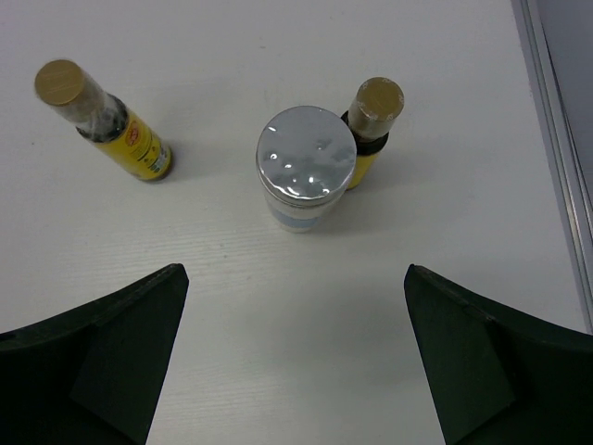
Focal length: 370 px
**Question:** how far is the silver lid away from the gripper tips
**Answer:** 8.5 cm

